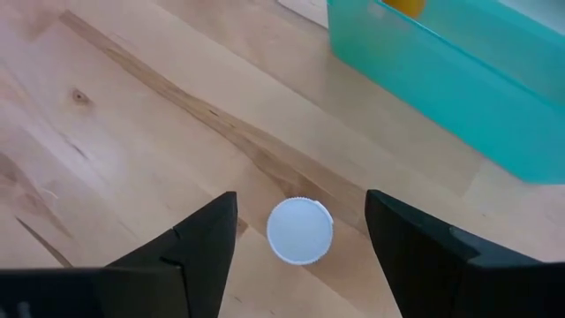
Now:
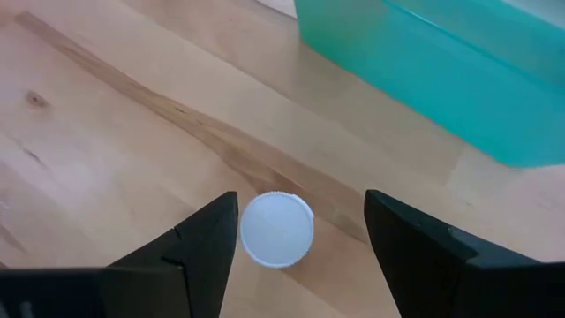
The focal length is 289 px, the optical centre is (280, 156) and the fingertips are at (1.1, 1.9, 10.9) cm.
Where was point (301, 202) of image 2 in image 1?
[322, 208]
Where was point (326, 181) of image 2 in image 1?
[349, 187]
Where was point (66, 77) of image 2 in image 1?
[107, 76]
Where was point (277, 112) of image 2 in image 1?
[305, 119]
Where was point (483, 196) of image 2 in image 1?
[498, 209]
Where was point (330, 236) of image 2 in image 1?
[351, 238]
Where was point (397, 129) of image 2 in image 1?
[419, 140]
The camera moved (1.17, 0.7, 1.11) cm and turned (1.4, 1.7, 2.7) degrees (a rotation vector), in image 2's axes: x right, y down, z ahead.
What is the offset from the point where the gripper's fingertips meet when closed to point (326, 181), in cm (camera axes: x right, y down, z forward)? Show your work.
Match in image 1: (349, 187)
Lens distortion: small
With the camera's turn undone = (349, 187) rotated by (-1.4, -1.7, -2.7) degrees = (342, 191)
Disparity in x = 342 − 326 = 16 px
Pixels from centre = 342 − 280 = 62 px
Depth = (focal length × move right − pixels from centre × move ahead) / disparity = (289 × 1.17 − 62 × 1.11) / 16 = (338.13 − 68.82) / 16 = 269.31 / 16 = 16.8 cm
Right of the camera = (x − centre x) × depth / focal length = (326 − 280) × 16.8 / 289 = 2.7 cm
Down from the camera = (y − centre y) × depth / focal length = (181 − 156) × 16.8 / 289 = 1.5 cm
From the fingertips = (right, down, depth) − fingertips = (2.7, 1.5, 16.8) − (1.1, 1.9, 10.9) = (1.6, -0.4, 5.9) cm
Between the fingers? no
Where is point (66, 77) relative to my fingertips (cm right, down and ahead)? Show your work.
Match in image 1: (107, 76)
Lens distortion: small
With the camera's turn undone = (107, 76) rotated by (-1.4, -1.7, -2.7) degrees = (93, 91)
Disparity in x = 93 − 66 = 27 px
Pixels from centre = 93 − 280 = -187 px
Depth = (focal length × move right − pixels from centre × move ahead) / disparity = (289 × 1.17 − (-187) × 1.11) / 27 = (338.13 − (-207.57)) / 27 = 545.7 / 27 = 20.2 cm
Right of the camera ≈ -15.2 cm
Down from the camera ≈ -5.6 cm
From the fingertips = (right, down, depth) − fingertips = (-15.2, -5.6, 20.2) − (1.1, 1.9, 10.9) = (-16.3, -7.5, 9.3) cm
Between the fingers? no
